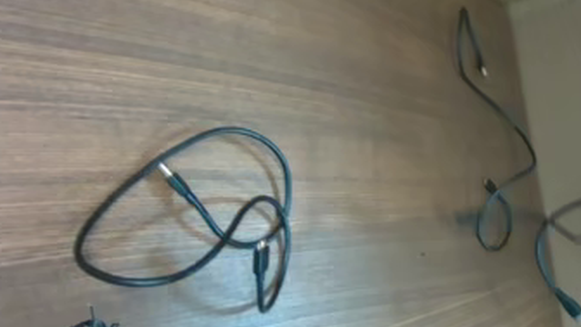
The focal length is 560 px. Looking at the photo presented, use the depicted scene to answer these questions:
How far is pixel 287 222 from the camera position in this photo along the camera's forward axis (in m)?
0.559

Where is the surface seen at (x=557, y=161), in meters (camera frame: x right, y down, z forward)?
(0.480, -0.003, 0.946)

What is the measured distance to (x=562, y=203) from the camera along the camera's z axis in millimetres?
937

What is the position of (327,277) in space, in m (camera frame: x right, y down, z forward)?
(0.040, 0.117, 0.579)

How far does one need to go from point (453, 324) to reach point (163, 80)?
1.558ft

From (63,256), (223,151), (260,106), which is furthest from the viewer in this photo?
(260,106)

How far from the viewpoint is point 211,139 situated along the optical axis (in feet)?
1.698

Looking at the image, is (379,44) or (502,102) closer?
(379,44)

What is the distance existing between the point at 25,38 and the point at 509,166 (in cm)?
73.0

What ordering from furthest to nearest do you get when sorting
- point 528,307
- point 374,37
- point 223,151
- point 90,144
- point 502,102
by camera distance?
point 502,102 → point 528,307 → point 374,37 → point 223,151 → point 90,144

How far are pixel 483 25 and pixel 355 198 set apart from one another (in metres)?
0.483

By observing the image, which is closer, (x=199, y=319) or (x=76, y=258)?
(x=76, y=258)

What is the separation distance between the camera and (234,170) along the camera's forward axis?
0.528 meters

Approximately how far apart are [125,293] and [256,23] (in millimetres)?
287

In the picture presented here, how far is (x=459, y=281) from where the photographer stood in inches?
29.09

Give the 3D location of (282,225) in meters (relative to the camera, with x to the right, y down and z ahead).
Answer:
(-0.005, 0.060, 0.553)

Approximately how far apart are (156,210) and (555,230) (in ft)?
2.472

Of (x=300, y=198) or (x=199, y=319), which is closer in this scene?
(x=199, y=319)

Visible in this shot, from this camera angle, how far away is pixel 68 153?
435mm

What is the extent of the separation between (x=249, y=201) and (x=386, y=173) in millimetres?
210

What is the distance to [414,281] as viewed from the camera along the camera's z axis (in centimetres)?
67.2

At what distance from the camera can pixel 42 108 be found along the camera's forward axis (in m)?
0.428

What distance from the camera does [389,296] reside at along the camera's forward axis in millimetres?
637
